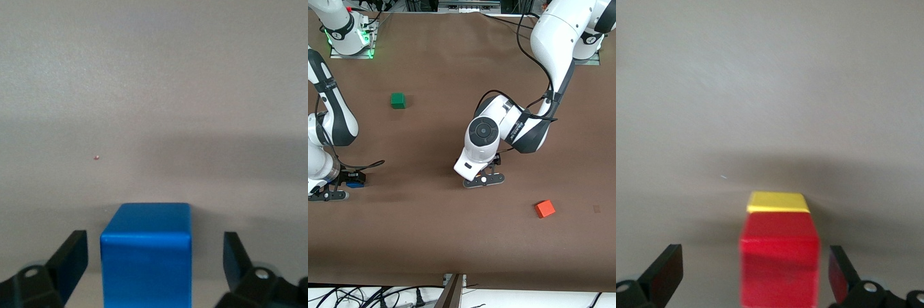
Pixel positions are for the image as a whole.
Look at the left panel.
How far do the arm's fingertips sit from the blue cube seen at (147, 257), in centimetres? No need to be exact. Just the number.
2

